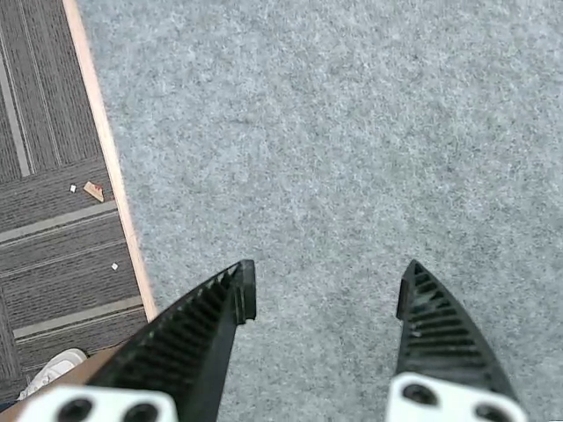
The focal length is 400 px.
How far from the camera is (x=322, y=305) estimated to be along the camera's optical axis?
0.210 m

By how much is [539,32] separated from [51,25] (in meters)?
1.070

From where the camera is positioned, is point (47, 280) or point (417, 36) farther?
point (47, 280)

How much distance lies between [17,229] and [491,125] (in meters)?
1.066

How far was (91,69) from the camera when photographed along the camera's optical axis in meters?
0.223

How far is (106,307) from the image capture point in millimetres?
947

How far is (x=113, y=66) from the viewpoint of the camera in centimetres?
22.2

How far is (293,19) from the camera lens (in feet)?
0.701

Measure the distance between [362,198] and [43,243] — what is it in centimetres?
96.9

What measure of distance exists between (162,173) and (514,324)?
0.650 ft

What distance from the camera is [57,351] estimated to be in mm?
955

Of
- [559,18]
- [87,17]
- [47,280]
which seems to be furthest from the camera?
[47,280]

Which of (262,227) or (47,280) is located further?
(47,280)

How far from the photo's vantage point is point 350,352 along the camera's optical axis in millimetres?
208

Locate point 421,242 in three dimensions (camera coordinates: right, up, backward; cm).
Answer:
(7.7, -1.8, -20.6)

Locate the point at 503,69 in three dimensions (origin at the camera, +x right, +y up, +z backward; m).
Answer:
(0.117, 0.070, -0.203)

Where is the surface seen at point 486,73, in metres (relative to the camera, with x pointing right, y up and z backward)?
(0.109, 0.068, -0.204)

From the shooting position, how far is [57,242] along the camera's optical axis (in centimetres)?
96.3

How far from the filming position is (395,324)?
0.206 m

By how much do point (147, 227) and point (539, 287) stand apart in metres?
0.205

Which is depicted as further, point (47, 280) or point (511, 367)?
point (47, 280)

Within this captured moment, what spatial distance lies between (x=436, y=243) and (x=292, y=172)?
83 millimetres

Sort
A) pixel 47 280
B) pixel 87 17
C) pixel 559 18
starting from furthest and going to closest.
pixel 47 280 > pixel 87 17 > pixel 559 18
